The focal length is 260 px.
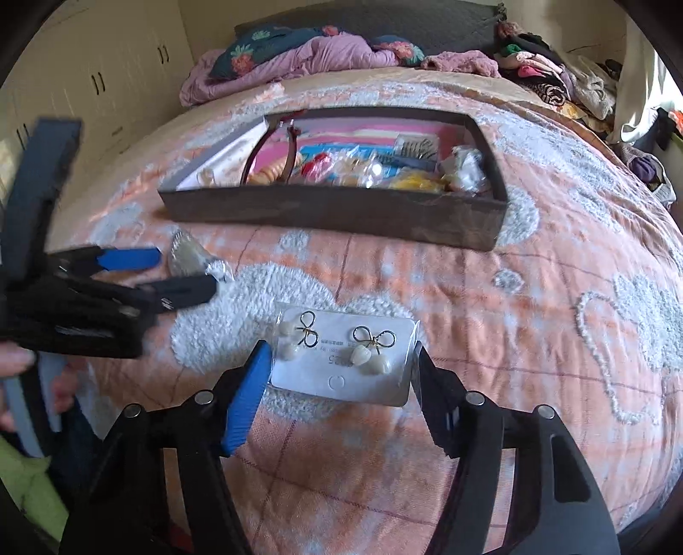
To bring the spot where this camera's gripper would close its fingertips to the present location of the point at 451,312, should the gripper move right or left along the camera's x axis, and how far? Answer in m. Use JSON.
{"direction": "right", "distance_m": 0.061}

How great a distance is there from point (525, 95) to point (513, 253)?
3.280 ft

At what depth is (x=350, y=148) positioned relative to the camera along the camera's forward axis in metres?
0.268

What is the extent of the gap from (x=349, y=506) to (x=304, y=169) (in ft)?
0.769

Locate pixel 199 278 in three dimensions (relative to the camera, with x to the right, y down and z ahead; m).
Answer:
(-0.078, -0.001, 0.133)

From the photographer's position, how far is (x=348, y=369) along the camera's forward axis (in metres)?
0.109

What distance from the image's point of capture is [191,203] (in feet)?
0.669

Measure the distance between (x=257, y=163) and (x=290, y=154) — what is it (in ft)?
0.360

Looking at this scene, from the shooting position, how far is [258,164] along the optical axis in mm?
282

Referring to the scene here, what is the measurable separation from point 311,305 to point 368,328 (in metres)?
0.050

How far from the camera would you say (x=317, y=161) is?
212mm

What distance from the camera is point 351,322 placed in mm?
116

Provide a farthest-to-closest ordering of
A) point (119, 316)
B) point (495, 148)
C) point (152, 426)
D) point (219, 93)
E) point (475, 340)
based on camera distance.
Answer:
point (219, 93) → point (495, 148) → point (475, 340) → point (119, 316) → point (152, 426)

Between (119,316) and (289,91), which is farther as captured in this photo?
(289,91)

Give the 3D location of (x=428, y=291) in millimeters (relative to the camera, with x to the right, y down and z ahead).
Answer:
(52, 6, 147)

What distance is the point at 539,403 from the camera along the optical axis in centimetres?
9.0

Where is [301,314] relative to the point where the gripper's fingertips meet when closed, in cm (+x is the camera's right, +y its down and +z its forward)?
(-1.9, -2.0, -0.8)

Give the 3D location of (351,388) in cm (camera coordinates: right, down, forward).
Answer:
(0.5, 4.6, 10.6)

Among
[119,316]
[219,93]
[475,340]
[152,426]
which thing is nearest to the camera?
[152,426]

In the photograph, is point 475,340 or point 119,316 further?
point 475,340

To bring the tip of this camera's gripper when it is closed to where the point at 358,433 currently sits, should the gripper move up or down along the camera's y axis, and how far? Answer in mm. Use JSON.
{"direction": "down", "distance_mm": 33}

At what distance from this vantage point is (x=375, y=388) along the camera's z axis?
10.4 centimetres

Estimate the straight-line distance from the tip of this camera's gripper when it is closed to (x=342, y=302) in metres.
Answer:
0.033

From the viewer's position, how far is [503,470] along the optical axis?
0.076m

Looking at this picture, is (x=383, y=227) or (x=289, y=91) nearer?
(x=383, y=227)

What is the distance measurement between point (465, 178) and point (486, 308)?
0.095m

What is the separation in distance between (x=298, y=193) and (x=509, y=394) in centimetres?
17.2
